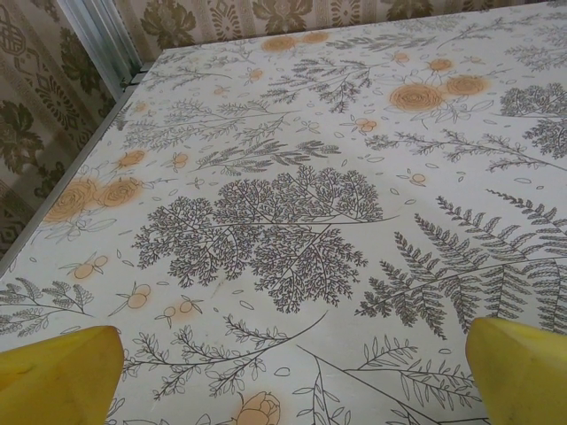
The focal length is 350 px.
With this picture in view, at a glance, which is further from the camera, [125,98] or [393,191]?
[125,98]

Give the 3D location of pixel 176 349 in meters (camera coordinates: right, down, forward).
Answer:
(-0.054, 0.067, 0.170)

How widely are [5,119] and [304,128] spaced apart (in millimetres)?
273

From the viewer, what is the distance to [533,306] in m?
0.156

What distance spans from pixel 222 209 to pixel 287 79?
16.6cm

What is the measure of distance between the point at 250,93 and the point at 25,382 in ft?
0.969

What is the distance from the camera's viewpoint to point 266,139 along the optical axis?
10.67 inches

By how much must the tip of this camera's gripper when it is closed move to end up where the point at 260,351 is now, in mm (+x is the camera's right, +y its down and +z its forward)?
(-14, 31, 69)

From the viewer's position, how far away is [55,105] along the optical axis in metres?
0.364

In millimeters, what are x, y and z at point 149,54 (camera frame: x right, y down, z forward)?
(-181, -209, 450)

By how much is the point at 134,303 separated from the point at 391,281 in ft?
0.459

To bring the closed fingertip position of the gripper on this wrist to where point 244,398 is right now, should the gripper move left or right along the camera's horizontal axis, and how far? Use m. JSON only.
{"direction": "left", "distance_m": 0.020}

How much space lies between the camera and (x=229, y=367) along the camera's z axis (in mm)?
160

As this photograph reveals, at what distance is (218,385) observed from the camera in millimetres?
155

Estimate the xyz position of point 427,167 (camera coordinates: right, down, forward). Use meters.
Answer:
(0.091, -0.029, 0.223)

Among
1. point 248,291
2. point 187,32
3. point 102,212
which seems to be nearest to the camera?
point 248,291

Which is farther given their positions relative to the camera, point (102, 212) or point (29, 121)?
point (29, 121)

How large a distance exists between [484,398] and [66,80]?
1.512 ft

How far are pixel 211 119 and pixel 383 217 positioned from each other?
179mm

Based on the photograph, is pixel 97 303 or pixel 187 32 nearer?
pixel 97 303

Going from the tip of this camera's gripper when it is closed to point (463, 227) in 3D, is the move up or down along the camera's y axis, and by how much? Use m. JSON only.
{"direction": "up", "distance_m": 0.026}

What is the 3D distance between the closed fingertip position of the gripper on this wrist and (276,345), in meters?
0.075

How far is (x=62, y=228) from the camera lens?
0.241 meters

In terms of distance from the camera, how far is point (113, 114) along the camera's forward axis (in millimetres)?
372

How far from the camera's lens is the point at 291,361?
15.7cm

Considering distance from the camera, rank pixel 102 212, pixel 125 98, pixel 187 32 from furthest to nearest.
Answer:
pixel 187 32 → pixel 125 98 → pixel 102 212

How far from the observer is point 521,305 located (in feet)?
0.515
